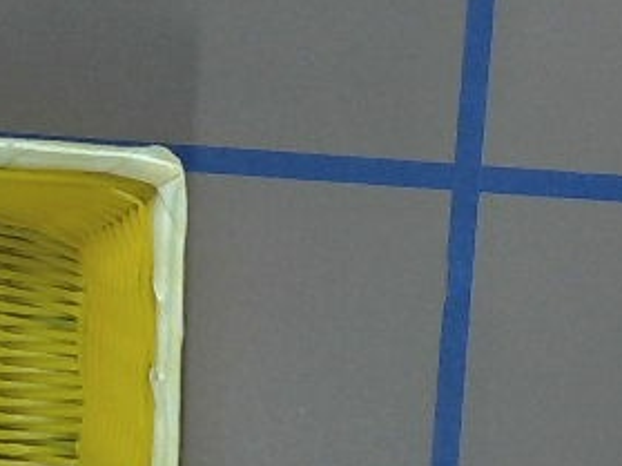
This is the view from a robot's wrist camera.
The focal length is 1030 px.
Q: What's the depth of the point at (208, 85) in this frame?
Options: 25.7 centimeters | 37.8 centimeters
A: 37.8 centimeters
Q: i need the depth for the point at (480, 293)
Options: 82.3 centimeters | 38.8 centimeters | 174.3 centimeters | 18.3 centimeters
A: 38.8 centimeters
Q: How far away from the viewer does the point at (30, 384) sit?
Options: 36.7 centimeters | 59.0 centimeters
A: 36.7 centimeters
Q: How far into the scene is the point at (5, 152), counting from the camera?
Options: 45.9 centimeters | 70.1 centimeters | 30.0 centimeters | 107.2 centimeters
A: 30.0 centimeters
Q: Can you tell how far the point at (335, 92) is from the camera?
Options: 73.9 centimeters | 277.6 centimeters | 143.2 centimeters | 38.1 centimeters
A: 38.1 centimeters
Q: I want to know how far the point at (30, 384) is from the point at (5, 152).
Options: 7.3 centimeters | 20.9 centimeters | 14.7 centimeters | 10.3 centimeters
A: 10.3 centimeters
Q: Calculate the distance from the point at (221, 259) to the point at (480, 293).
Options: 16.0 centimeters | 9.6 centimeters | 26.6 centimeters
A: 9.6 centimeters
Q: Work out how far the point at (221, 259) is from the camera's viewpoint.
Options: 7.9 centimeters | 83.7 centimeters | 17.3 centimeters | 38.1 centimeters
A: 38.1 centimeters
